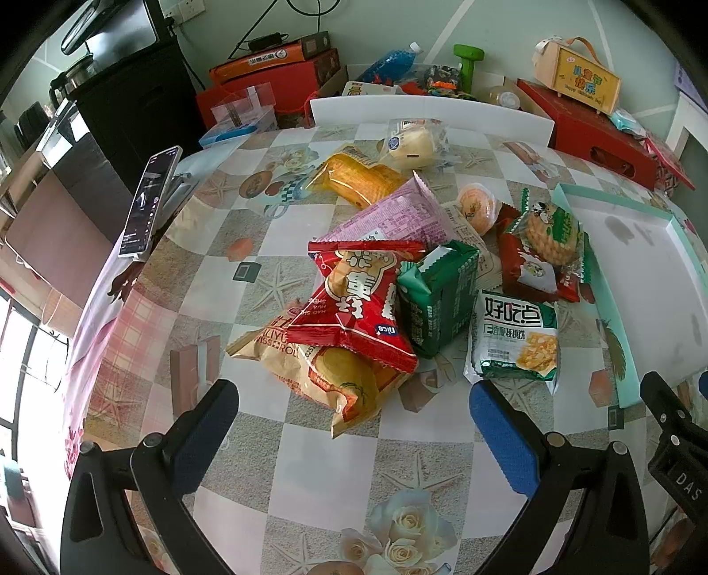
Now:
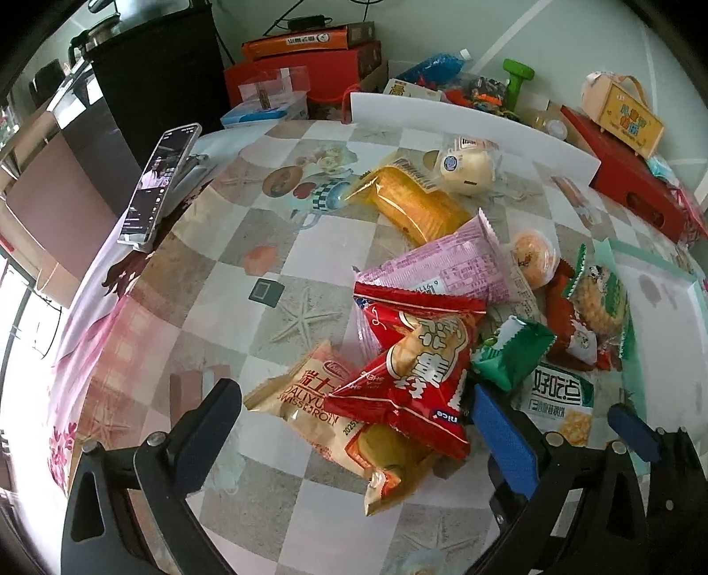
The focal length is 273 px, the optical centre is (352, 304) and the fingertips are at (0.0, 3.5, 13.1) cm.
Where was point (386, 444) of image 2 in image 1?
[342, 366]
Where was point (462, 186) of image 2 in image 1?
[408, 161]
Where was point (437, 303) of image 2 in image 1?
[377, 246]
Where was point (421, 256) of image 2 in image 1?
[362, 216]
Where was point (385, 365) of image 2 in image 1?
[325, 288]
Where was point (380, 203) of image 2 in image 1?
[334, 185]
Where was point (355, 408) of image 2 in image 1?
[310, 334]
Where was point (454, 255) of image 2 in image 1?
[389, 209]
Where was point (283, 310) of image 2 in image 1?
[261, 284]
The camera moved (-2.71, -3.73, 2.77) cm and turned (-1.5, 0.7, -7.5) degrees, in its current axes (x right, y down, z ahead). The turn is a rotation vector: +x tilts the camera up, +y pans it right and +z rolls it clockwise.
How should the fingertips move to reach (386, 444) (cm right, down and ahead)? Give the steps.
Match in image 1: (342, 366)
Lens distortion: too large to triangulate
Estimated depth ≈ 11.3 cm
Right of the camera ≈ 1.6 cm
Down from the camera ≈ 6.4 cm
Offset = (right, down, depth) - fingertips = (1.6, 6.4, 11.3) - (0.0, 3.5, 13.1) = (1.6, 2.9, -1.8) cm
Between the fingers? no
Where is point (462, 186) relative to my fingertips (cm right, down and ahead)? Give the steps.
Match in image 1: (408, 161)
Lens distortion: too large to triangulate
Estimated depth ≈ 21.3 cm
Right of the camera ≈ 9.8 cm
Down from the camera ≈ -10.5 cm
Offset = (right, down, depth) - fingertips = (9.8, -10.5, 21.3) - (0.0, 3.5, 13.1) = (9.8, -14.0, 8.2) cm
Between the fingers? no
